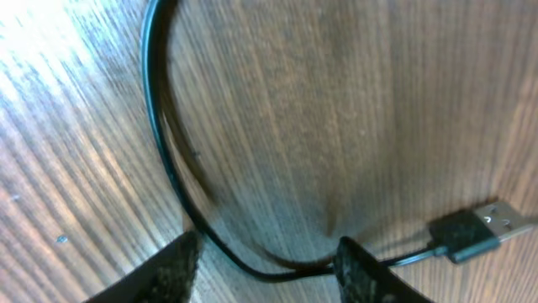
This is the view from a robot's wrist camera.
how much to nudge the hand left or right for the plug seen at (469, 232) Answer: Laterally, the plug seen at (469, 232) lies away from the gripper tips by 0.076 metres to the right.
What is the forward (approach-axis) distance from the jaw tips to the plug seen at (469, 232)? Answer: The axial distance from the jaws to the plug seen at (469, 232) is 0.007 metres.
